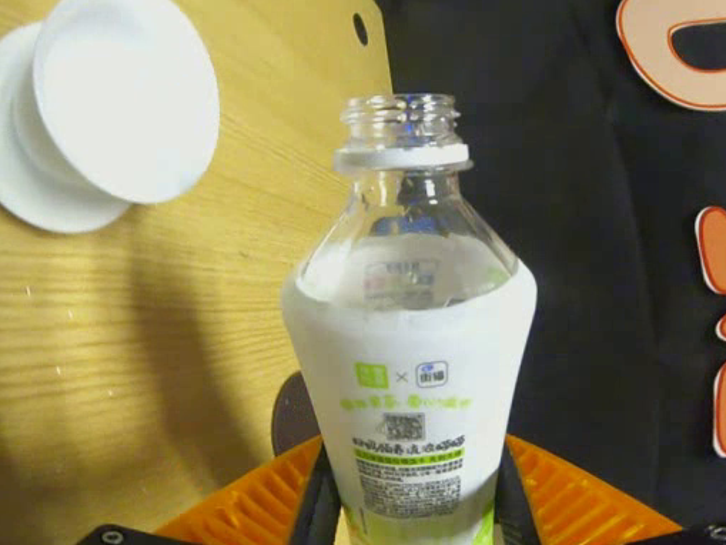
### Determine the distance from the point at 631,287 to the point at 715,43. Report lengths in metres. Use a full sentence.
In the real scene, the point at 631,287 and the point at 715,43 are separated by 0.393 m, point to point.

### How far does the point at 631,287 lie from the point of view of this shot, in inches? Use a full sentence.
The estimated depth of the point at 631,287 from the camera is 17.4 in.

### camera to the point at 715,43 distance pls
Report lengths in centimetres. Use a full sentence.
Along the camera's viewing axis, the point at 715,43 is 38.6 cm out.

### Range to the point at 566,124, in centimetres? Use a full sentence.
Looking through the camera, the point at 566,124 is about 47.6 cm away.

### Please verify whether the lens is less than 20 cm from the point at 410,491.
Yes.

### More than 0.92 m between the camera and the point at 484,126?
No.

